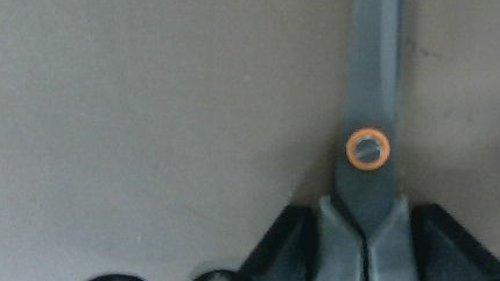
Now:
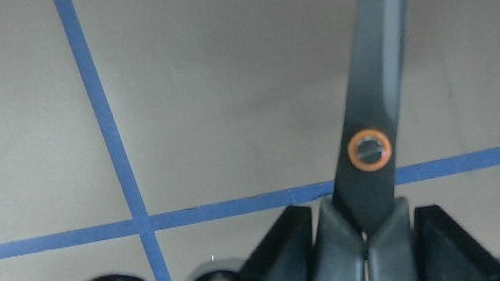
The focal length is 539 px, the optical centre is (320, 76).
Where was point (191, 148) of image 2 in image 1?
out of view
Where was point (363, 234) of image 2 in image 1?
moved
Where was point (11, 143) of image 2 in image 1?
out of view
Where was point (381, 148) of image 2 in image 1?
moved
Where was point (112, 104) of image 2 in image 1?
out of view
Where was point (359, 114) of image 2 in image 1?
moved
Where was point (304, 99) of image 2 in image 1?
out of view
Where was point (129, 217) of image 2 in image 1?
out of view
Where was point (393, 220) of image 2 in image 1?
moved
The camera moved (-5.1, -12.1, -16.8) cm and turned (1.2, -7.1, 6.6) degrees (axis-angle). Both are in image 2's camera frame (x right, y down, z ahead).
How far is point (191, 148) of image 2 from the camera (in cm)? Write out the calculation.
Match in image 1: out of view, so can't triangulate
Depth ≈ 30.5 cm
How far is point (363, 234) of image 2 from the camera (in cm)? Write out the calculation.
Match in image 1: it moved, so can't triangulate
Depth ≈ 13.9 cm
